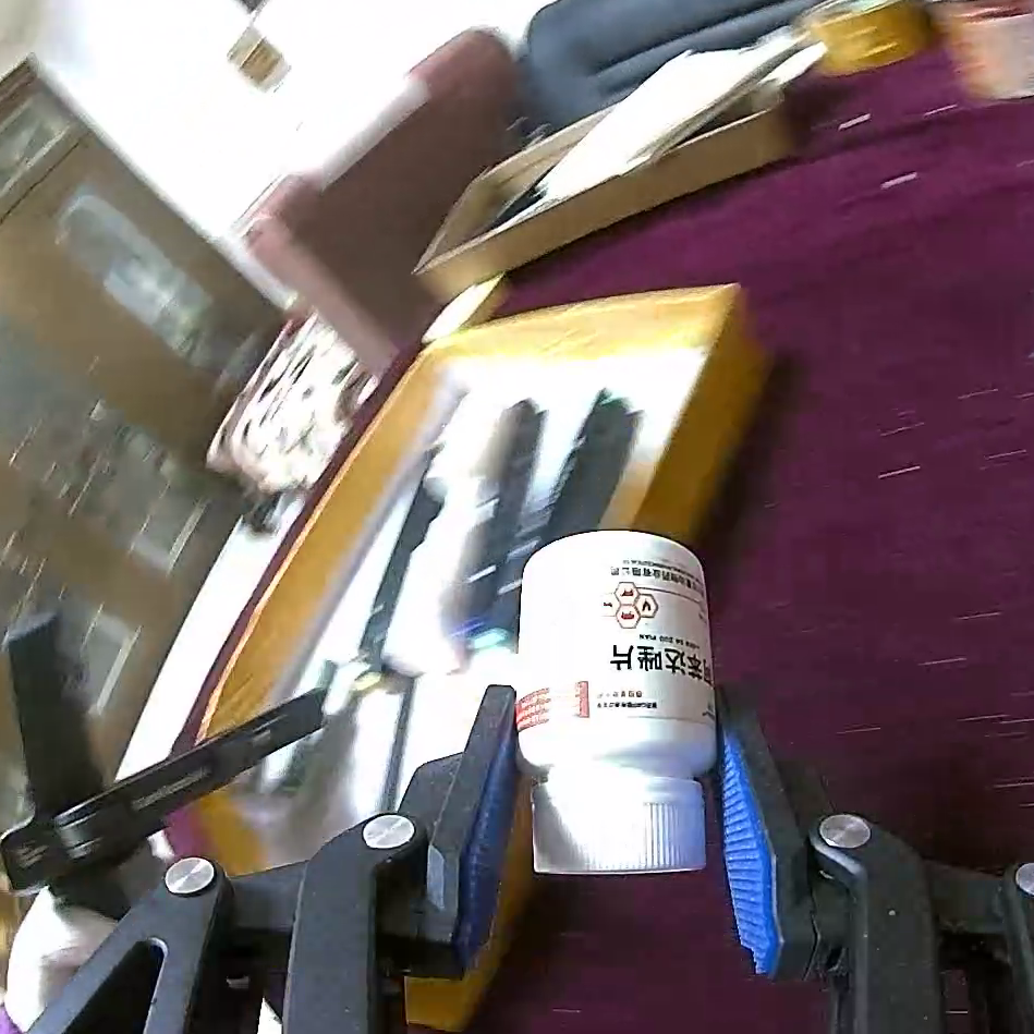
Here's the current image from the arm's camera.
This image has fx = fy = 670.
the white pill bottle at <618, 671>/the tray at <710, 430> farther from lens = tray
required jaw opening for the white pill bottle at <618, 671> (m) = 0.032
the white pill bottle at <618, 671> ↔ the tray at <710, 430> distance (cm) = 17.1
